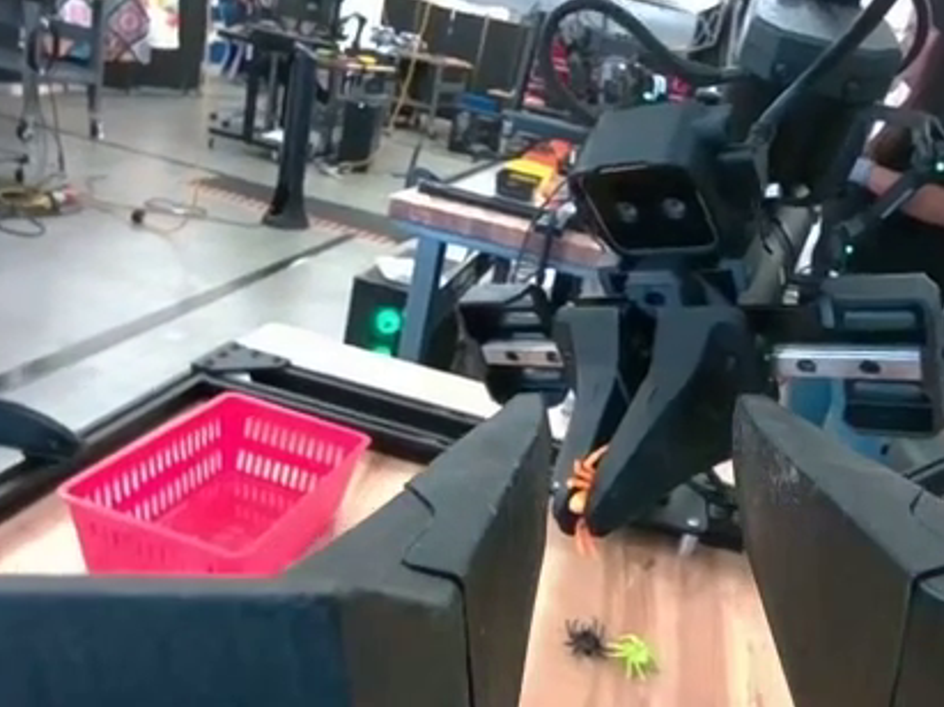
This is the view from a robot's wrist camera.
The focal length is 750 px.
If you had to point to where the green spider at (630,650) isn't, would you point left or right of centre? left
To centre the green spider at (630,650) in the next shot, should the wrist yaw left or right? right
